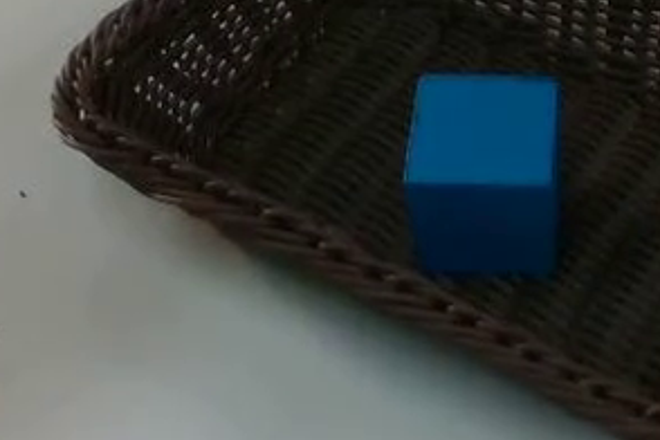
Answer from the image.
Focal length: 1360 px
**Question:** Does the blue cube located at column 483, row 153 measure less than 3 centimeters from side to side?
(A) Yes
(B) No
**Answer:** (B) No

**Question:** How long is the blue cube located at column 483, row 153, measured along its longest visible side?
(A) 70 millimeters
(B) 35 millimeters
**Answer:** (A) 70 millimeters

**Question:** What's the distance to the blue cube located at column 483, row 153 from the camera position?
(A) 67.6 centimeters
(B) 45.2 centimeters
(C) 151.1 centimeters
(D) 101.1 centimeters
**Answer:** (B) 45.2 centimeters

